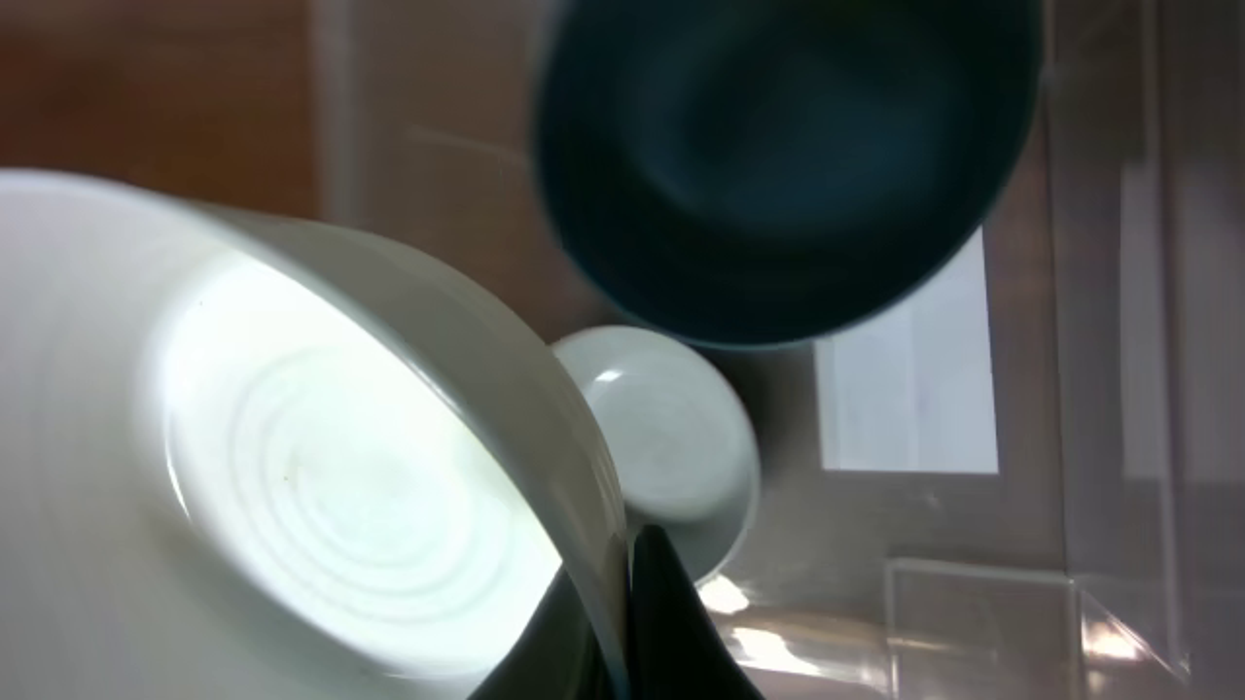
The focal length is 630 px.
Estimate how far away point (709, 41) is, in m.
0.264
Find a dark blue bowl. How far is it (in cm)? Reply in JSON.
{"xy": [781, 137], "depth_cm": 26.9}
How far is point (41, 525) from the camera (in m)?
0.122
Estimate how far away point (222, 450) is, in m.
0.130
